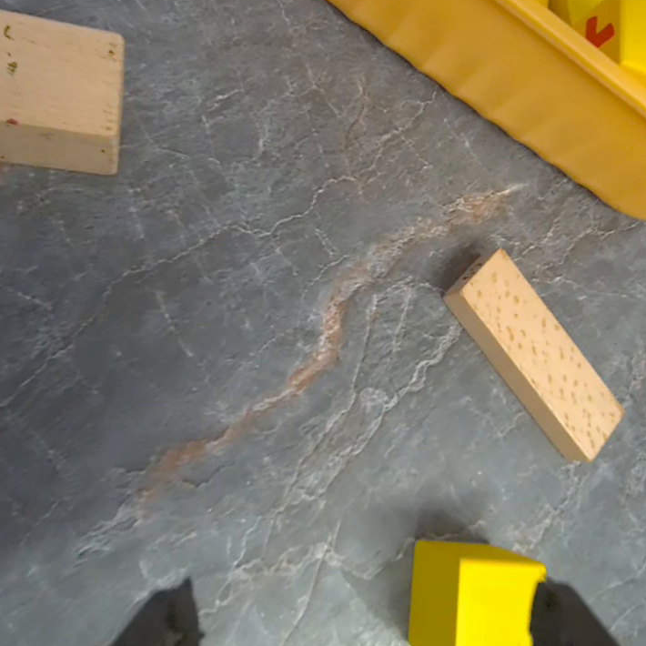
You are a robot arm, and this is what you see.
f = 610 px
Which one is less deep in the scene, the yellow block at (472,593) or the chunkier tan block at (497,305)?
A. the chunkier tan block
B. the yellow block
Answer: B. the yellow block
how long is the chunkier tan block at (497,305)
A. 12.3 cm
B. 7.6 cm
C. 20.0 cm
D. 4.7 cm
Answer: B. 7.6 cm
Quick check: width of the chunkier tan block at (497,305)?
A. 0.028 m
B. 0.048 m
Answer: A. 0.028 m
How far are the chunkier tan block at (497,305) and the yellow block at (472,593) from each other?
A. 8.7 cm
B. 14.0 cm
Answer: A. 8.7 cm
